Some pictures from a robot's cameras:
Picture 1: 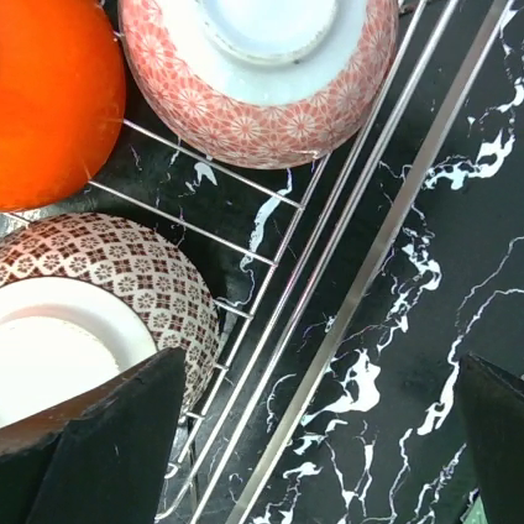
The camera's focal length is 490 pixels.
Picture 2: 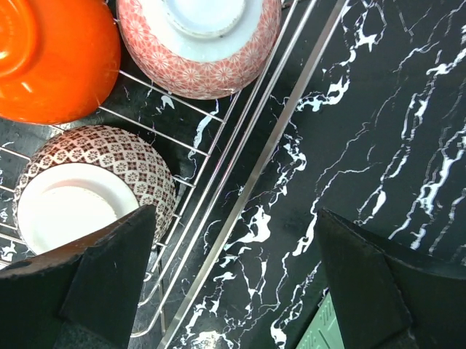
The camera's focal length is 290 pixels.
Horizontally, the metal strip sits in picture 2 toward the right.
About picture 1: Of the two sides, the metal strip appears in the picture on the right.
